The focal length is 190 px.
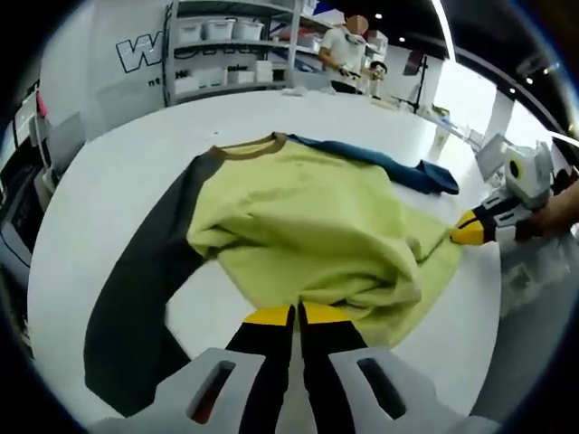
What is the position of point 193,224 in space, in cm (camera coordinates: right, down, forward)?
(-9.6, 0.8, 16.6)

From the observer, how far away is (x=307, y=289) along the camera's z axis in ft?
0.415

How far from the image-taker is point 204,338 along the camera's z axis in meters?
0.104

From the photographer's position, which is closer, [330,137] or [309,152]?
[309,152]

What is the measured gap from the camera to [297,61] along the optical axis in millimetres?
2558

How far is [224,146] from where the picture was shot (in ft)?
0.983

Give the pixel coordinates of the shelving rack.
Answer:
(231,45)

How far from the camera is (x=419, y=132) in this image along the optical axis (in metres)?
0.683

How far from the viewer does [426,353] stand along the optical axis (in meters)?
0.097

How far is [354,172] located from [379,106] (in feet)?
3.896

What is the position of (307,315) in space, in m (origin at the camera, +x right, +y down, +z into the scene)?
(0.007, 0.053, 0.093)

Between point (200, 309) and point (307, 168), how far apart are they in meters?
0.224

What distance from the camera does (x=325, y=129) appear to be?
1.420ft

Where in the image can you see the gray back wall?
[136, 54]

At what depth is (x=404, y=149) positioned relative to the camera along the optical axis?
1.401 ft

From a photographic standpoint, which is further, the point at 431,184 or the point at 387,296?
the point at 431,184

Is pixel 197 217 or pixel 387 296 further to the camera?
pixel 197 217

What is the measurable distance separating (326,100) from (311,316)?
978mm

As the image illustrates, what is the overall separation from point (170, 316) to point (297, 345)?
96mm
